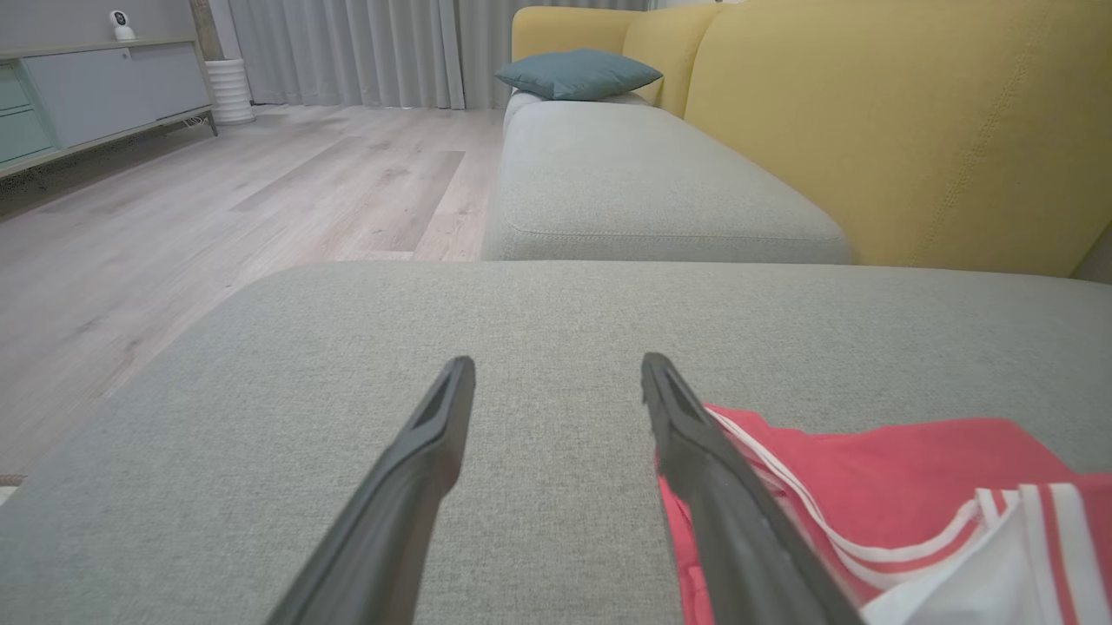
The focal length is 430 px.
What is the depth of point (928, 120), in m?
0.548
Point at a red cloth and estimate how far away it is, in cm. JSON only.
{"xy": [893, 493], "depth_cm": 18.4}
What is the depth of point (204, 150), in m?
2.102
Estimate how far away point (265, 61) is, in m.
3.105
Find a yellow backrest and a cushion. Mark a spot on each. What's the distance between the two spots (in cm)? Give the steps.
Yellow backrest: pixel (921, 107), depth ~ 55.8 cm
Cushion: pixel (580, 75), depth ~ 148.9 cm
Difference across the image ~ 72.9 cm
Depth difference = 148.9 - 55.8 = 93.1 cm
Straight-line distance = sqrt(difference across the image**2 + depth difference**2) = sqrt(72.9**2 + 93.1**2) = 118.2 cm
